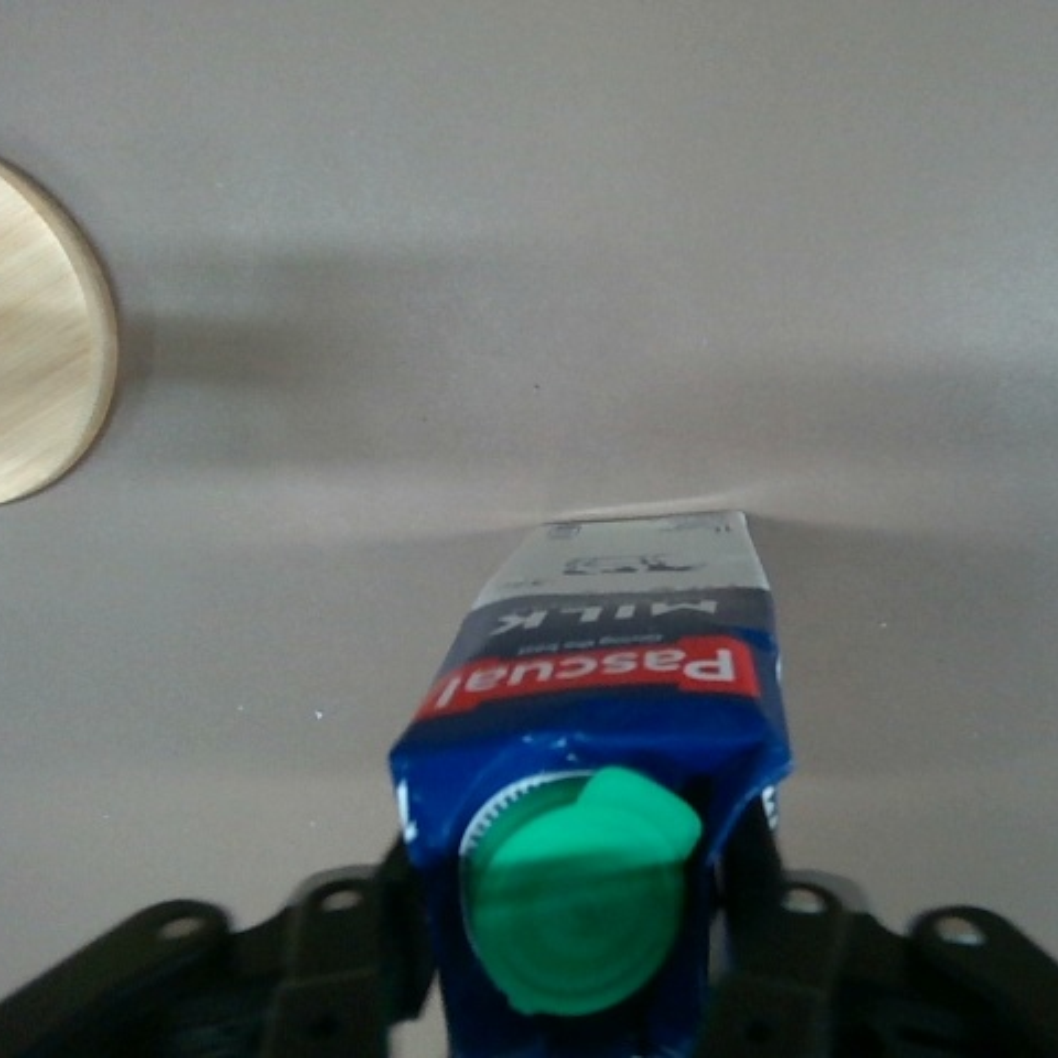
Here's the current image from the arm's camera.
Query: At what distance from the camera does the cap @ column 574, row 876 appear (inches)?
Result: 4.7
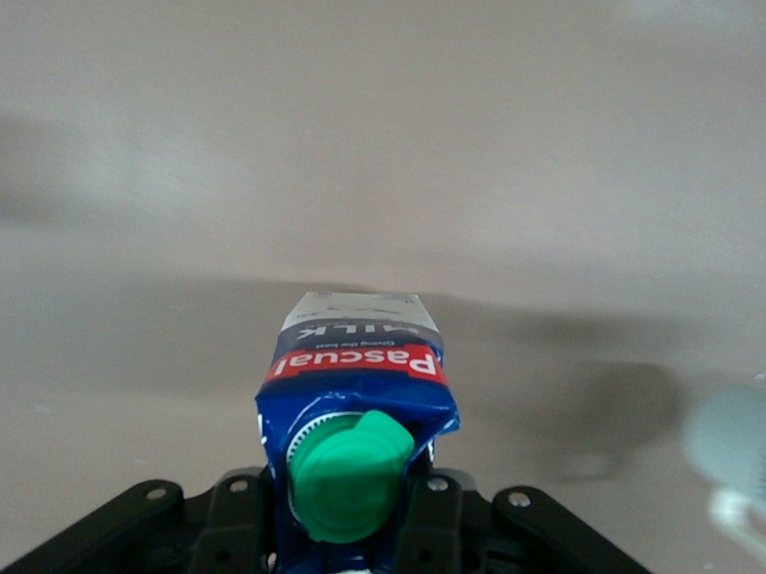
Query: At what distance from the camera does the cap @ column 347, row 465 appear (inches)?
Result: 4.6
